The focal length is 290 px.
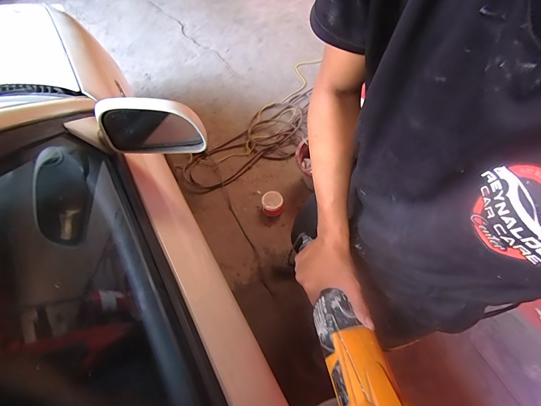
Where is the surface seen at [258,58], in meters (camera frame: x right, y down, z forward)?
(-0.083, -0.990, 1.984)

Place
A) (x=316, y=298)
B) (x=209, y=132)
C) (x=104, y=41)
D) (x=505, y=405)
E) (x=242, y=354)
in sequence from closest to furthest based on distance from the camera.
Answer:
(x=316, y=298), (x=242, y=354), (x=505, y=405), (x=209, y=132), (x=104, y=41)

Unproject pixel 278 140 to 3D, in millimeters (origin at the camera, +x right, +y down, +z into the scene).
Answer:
(48, -352, 1636)

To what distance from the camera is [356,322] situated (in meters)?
0.414

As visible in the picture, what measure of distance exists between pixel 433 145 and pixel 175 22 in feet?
7.938

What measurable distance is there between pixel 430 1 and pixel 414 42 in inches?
1.16

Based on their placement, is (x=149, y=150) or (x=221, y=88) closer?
(x=149, y=150)

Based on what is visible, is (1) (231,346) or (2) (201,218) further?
(2) (201,218)

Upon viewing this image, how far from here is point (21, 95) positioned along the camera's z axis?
2.387ft

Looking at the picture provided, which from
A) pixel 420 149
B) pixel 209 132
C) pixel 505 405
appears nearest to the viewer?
pixel 420 149

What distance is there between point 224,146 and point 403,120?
1472mm

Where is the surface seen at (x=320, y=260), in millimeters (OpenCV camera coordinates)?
(77, 90, 449)

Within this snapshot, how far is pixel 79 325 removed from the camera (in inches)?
51.04

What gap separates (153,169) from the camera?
621 mm

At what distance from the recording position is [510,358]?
3.634 feet

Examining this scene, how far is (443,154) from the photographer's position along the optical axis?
9.66 inches

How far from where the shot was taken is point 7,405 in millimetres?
593

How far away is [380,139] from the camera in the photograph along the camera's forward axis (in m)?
0.318

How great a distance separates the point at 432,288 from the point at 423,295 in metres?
0.032

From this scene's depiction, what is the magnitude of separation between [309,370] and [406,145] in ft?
3.543

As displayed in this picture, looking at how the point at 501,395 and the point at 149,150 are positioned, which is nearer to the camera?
the point at 149,150

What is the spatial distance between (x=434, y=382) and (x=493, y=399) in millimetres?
205

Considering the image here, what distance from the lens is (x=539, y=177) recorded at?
0.192 meters
